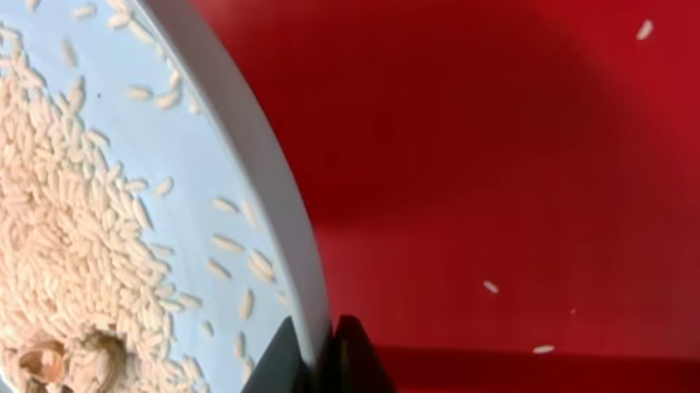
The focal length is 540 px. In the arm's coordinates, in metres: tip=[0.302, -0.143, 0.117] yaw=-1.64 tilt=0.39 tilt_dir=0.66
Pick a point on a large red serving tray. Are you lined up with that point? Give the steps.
Large red serving tray: at (606, 170)
Where the gripper would land: (406, 189)
Gap right in the picture ~ 0.071 m
Gap up in the picture ~ 0.012 m
Picture right, in the arm's axes = (cos(yaw), sin(yaw)) = (cos(-1.64), sin(-1.64)) = (-0.069, -0.998)
Picture up, in the arm's axes = (-sin(yaw), cos(yaw)) = (0.998, -0.069)
Move = gap right * picture right + gap up * picture up = 0.071 * (-0.069, -0.998) + 0.012 * (0.998, -0.069) = (0.007, -0.072) m
Target = tip + move = (0.302, -0.143) + (0.007, -0.072) = (0.309, -0.215) m
Distance to move = sqrt(0.007**2 + (-0.072)**2) = 0.072 m
Lined up (within 0.02 m)? 0.072 >= 0.02, so no
